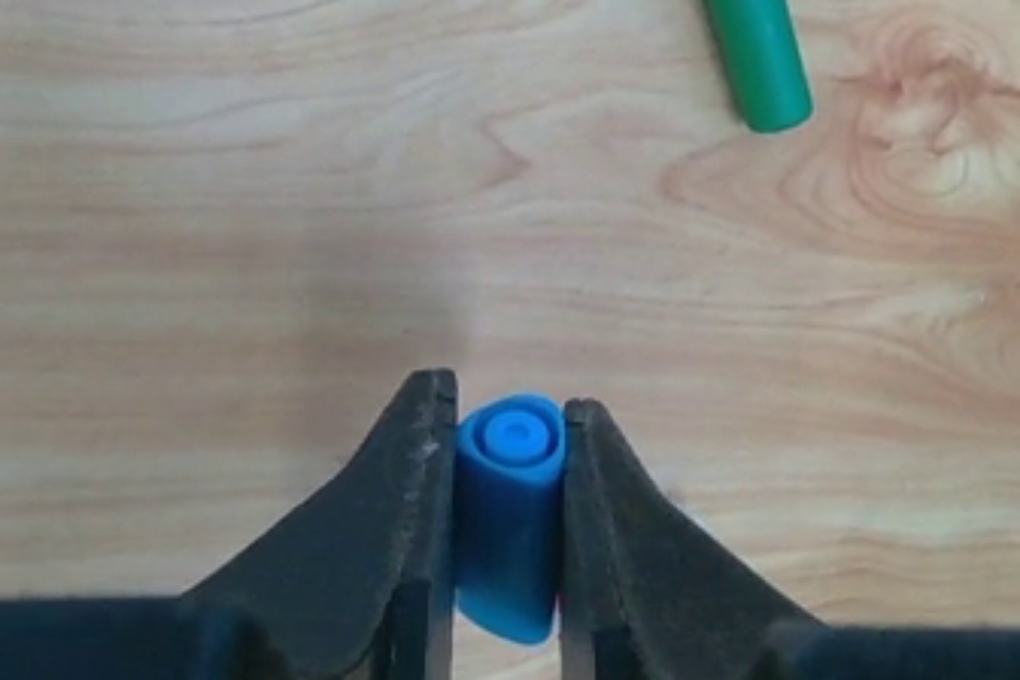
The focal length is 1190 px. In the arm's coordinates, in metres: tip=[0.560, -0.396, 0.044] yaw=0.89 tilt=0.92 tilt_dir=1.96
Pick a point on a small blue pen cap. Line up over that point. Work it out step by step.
Small blue pen cap: at (508, 481)
Going straight down, the gripper lands at: (428, 388)
Error right in the picture ≈ -0.013 m (measured parallel to the ground, though from here the point appears right of the landing spot)
Error up in the picture ≈ -0.001 m
Picture right, in the arm's axes = (cos(yaw), sin(yaw)) = (cos(0.89), sin(0.89)) = (0.629, 0.777)
Picture up, in the arm's axes = (-sin(yaw), cos(yaw)) = (-0.777, 0.629)
Move = error right × picture right + error up × picture up = -0.013 × (0.629, 0.777) + (-0.001) × (-0.777, 0.629) = (-0.007, -0.011) m
Target = tip + move = (0.560, -0.396) + (-0.007, -0.011) = (0.553, -0.407) m
Distance to move = √((-0.007)² + (-0.011)²) = 0.013 m
Already lined up (within 0.02 m)? 0.013 < 0.02, so yes
